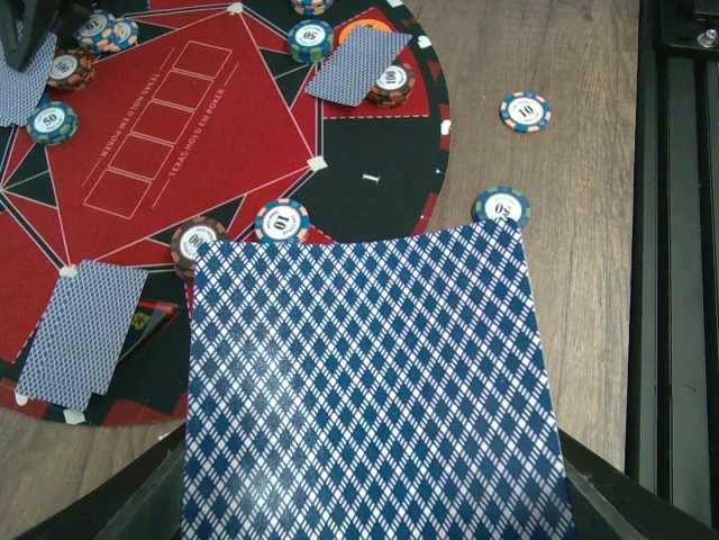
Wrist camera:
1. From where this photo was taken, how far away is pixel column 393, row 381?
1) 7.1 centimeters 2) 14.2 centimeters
1)
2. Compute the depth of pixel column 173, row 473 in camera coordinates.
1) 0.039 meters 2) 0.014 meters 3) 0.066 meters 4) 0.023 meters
3)
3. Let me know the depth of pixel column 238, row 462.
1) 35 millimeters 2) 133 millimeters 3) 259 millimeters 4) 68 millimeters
4)
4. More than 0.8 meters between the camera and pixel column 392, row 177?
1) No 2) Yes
1)
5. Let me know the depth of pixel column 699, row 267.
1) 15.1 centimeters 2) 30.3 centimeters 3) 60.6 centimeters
2)
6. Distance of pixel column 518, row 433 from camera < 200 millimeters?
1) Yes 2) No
1)
